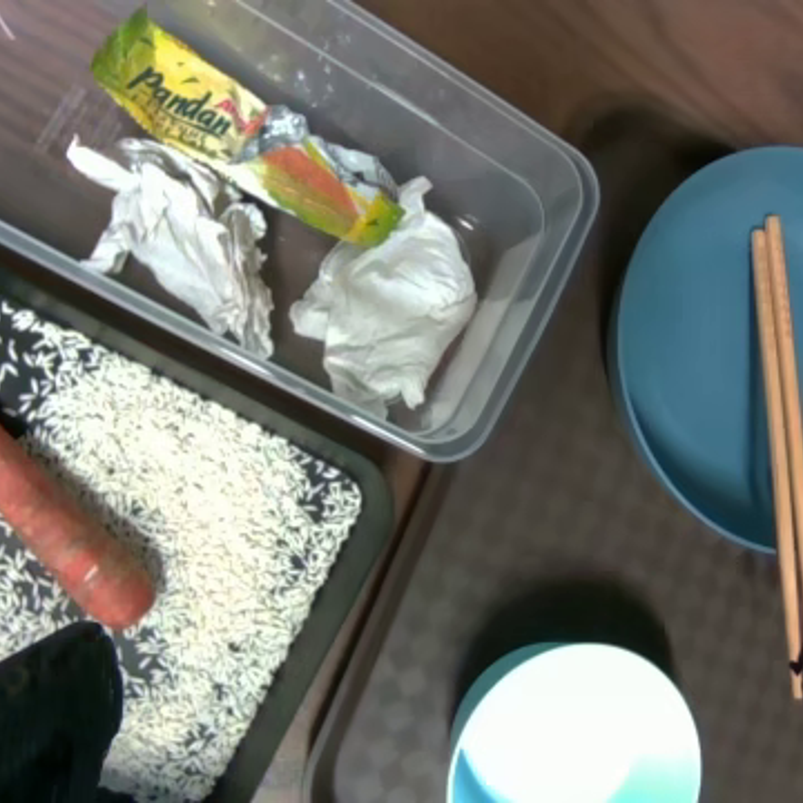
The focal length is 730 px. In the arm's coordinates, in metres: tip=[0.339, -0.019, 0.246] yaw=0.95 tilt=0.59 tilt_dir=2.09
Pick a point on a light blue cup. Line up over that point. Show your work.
Light blue cup: pixel (572, 734)
Spot straight below the gripper: (304, 509)
Error right in the picture ≈ 0.132 m
Error up in the picture ≈ -0.111 m
Picture right, in the arm's axes = (cos(yaw), sin(yaw)) = (cos(0.95), sin(0.95)) = (0.582, 0.813)
Picture up, in the arm's axes = (-sin(yaw), cos(yaw)) = (-0.813, 0.582)
Move = error right · picture right + error up · picture up = 0.132 · (0.582, 0.813) + (-0.111) · (-0.813, 0.582) = (0.167, 0.043) m
Target = tip + move = (0.339, -0.019) + (0.167, 0.043) = (0.506, 0.024) m
Distance to move = √(0.167² + 0.043²) = 0.172 m
Already lined up (within 0.02 m)? 0.172 ≥ 0.02, so no
